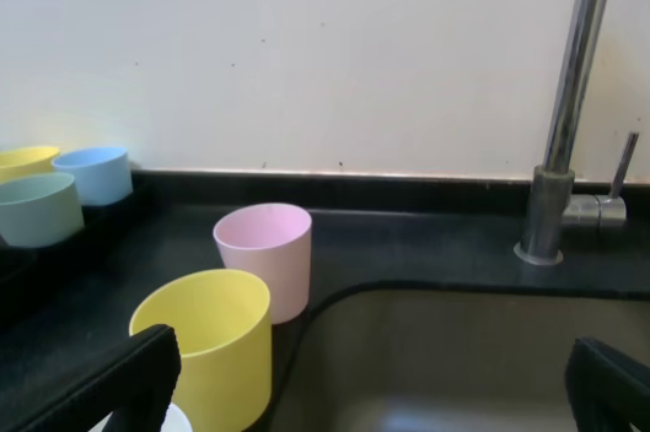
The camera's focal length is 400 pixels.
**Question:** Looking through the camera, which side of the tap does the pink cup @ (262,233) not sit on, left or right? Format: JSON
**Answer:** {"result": "right"}

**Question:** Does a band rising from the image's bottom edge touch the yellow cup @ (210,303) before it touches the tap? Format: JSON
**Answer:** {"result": "yes"}

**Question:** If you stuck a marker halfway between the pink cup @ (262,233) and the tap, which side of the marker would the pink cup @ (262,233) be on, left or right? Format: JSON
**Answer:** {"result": "left"}

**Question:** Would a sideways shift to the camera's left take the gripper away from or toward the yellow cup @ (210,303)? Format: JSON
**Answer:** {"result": "toward"}

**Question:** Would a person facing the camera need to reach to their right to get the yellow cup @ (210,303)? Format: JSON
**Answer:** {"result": "yes"}

